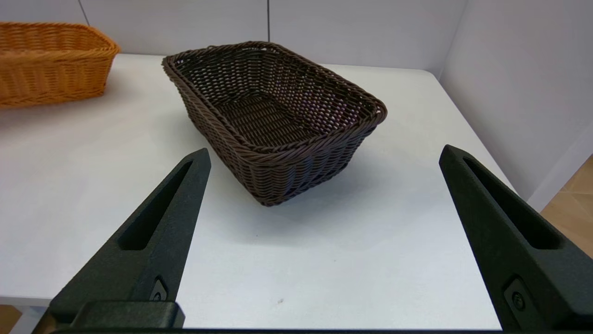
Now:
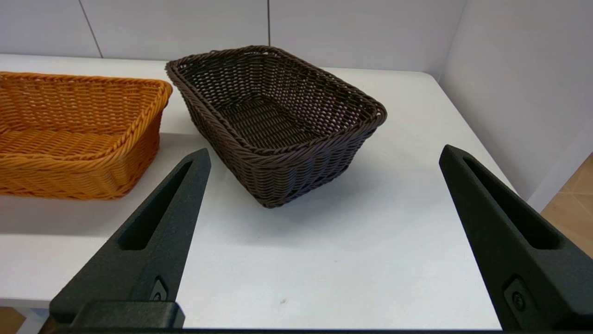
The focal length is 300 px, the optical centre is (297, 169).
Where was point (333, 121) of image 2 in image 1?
[333, 119]
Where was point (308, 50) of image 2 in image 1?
[307, 46]
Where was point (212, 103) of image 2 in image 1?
[209, 99]
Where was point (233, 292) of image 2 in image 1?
[230, 291]
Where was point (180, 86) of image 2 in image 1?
[177, 82]
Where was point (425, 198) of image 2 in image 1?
[424, 197]
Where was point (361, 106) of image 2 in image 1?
[360, 104]
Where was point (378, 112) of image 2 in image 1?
[378, 110]
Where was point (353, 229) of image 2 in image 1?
[352, 228]
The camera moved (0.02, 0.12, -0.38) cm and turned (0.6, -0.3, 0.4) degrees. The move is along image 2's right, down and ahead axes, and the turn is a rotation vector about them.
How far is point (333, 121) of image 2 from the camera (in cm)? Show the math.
In image 1: (333, 119)
Lens distortion: small
Corrected for the turn = (333, 119) rotated by (-0.6, 0.3, -0.4) degrees = (334, 122)
Disparity in x = 334 − 333 = 1 px, too small to triangulate
Estimated depth ≈ 42.7 cm
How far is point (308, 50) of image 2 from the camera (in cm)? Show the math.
In image 1: (307, 46)
Lens distortion: small
Corrected for the turn = (307, 46) rotated by (-0.6, 0.3, -0.4) degrees = (308, 50)
Disparity in x = 308 − 308 = 0 px, too small to triangulate
Estimated depth ≈ 68.0 cm
